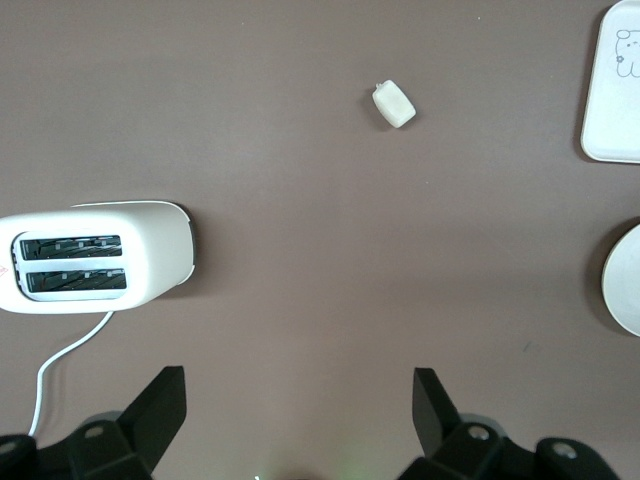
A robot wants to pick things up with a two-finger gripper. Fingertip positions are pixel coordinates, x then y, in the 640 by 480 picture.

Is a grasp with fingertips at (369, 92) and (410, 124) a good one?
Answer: Yes

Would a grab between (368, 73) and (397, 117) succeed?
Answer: No

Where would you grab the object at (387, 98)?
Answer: [[369, 85], [417, 122]]

